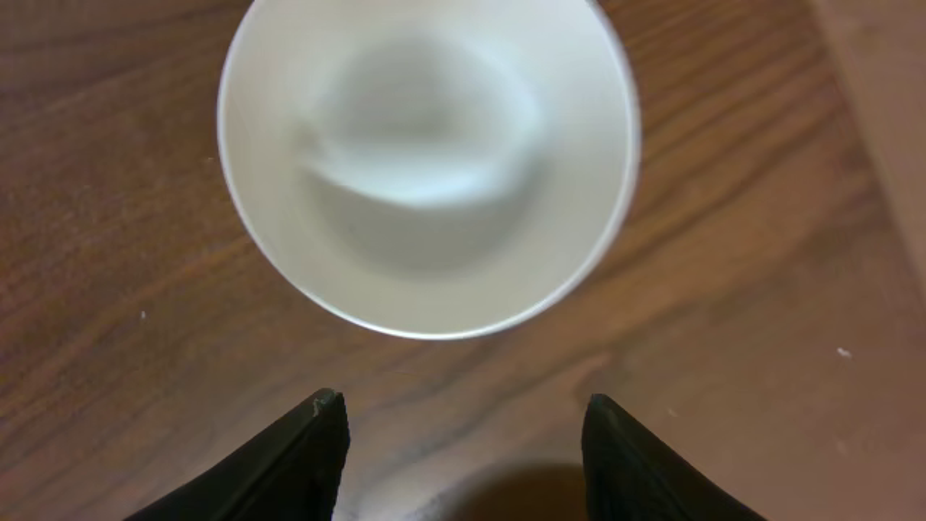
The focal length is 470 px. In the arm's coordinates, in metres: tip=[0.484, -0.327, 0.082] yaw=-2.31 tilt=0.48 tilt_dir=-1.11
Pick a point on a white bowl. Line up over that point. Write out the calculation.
White bowl: at (428, 117)
Where the gripper would land: (416, 351)
Error right in the image ~ 0.003 m
Error up in the image ~ 0.090 m
Image right, in the arm's axes = (cos(yaw), sin(yaw)) = (cos(-2.31), sin(-2.31)) = (-0.674, -0.739)
Image up, in the arm's axes = (-sin(yaw), cos(yaw)) = (0.739, -0.674)
Move = error right * image right + error up * image up = 0.003 * (-0.674, -0.739) + 0.090 * (0.739, -0.674) = (0.064, -0.063) m
Goal = tip + move = (0.484, -0.327) + (0.064, -0.063) = (0.548, -0.390) m
Distance to move = sqrt(0.064**2 + (-0.063)**2) = 0.090 m
Lined up before the move (within 0.02 m)? 0.090 >= 0.02, so no
